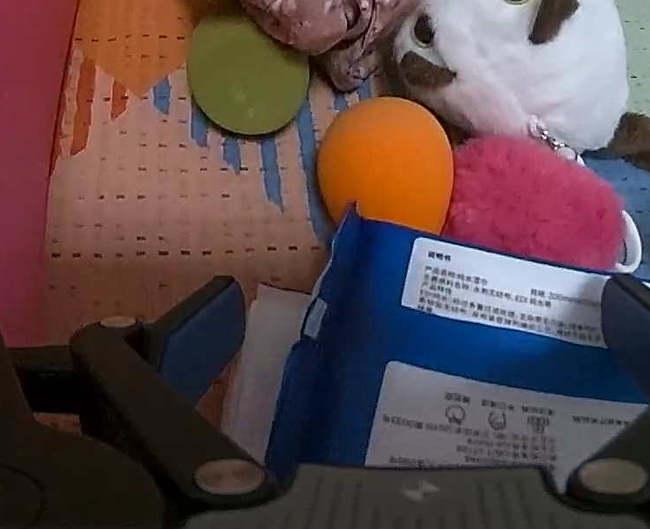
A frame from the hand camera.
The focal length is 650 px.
further back: pixel (155, 41) or pixel (114, 357) ... pixel (155, 41)
3D dist pixel (155, 41) to pixel (443, 439) ... 17.9 cm
nearest to cam (pixel (443, 439)|pixel (605, 140)) ... pixel (443, 439)
depth at pixel (370, 182) ... 17.6 cm
pixel (605, 140) distance from pixel (114, 357) ... 18.2 cm
range to pixel (402, 92) ... 21.3 cm
